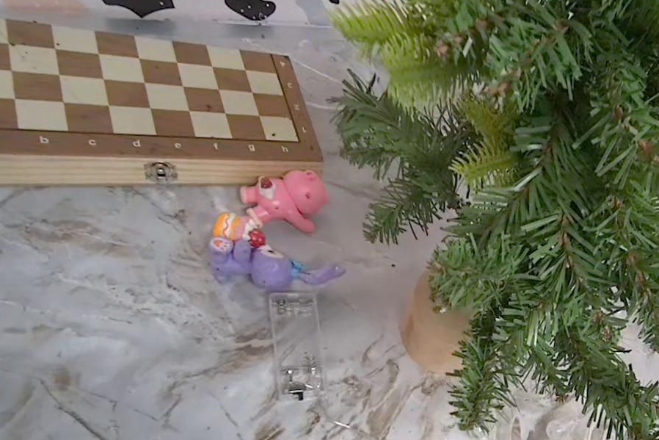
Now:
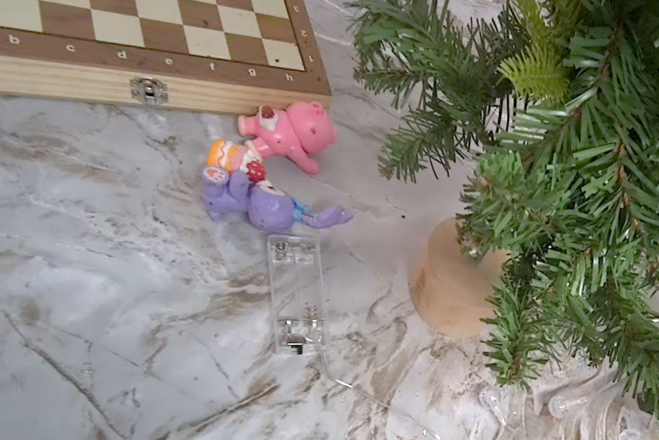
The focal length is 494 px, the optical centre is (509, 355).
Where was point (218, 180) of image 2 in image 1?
[223, 249]
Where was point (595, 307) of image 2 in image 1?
[559, 349]
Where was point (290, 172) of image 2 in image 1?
[288, 233]
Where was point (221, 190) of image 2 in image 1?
[226, 257]
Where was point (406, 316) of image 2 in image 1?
[398, 358]
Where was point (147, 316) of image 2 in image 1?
[164, 375]
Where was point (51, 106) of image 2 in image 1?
[75, 192]
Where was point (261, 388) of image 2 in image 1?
[267, 434]
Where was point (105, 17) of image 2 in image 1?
[121, 111]
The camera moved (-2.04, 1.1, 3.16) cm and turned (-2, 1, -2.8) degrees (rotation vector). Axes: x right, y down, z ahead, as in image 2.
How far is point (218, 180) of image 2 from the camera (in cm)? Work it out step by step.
In image 1: (223, 249)
Lens distortion: small, but non-square pixels can throw off triangulation
Depth ≈ 31.1 cm
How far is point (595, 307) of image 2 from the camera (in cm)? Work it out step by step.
In image 1: (559, 349)
Lens distortion: small
Corrected for the turn = (559, 349) rotated by (2, -1, 2.8) degrees = (551, 334)
Shift in x = 551 − 595 = -44 px
Pixels from centre = 551 − 509 = 42 px
Depth = (focal length × move right − pixels from centre × move ahead) / shift = (494 × (-2.04) − 42 × 3.16) / (-44) = (-1007.76 − 132.72) / (-44) = -1140.48 / (-44) = 25.9 cm
